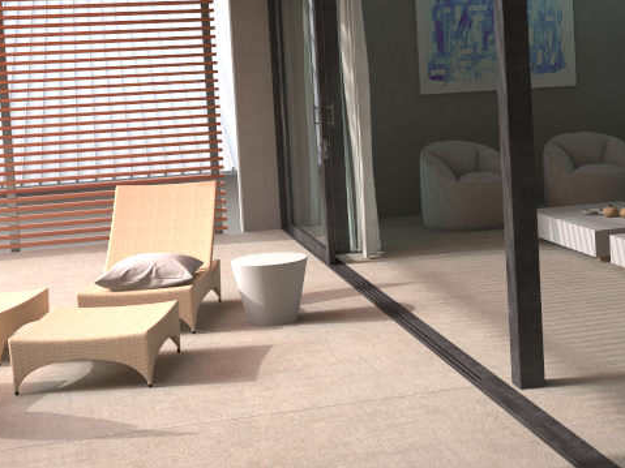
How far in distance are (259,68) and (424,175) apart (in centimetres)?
203

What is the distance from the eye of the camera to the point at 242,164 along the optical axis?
11459 millimetres

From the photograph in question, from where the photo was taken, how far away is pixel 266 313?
23.6 ft

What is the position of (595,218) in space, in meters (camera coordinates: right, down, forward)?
(2.24, -0.12, 8.98)

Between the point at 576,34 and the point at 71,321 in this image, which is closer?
the point at 71,321

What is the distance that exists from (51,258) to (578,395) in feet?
21.3

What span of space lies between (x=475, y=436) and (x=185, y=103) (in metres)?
11.4

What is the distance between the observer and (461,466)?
4505 mm

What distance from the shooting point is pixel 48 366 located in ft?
21.7

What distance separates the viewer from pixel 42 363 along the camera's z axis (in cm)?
603

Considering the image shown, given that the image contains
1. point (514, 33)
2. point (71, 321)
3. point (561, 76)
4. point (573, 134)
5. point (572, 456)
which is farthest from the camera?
point (561, 76)

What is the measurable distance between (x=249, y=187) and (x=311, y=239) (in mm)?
1776

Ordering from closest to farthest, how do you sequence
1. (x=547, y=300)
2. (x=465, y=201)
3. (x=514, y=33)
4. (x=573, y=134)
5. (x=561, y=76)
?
(x=514, y=33), (x=547, y=300), (x=465, y=201), (x=573, y=134), (x=561, y=76)

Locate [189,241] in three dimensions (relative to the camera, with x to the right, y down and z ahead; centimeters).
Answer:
(-81, 5, 789)

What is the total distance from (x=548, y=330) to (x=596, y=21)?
635cm

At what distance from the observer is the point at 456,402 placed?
5.34 meters

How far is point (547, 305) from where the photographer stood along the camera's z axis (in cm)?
711

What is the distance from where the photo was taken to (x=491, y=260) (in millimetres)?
8875

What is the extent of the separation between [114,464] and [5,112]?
6.87 meters

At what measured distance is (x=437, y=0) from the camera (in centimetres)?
1156

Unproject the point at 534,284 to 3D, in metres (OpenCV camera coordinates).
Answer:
(1.03, 0.24, 5.32)
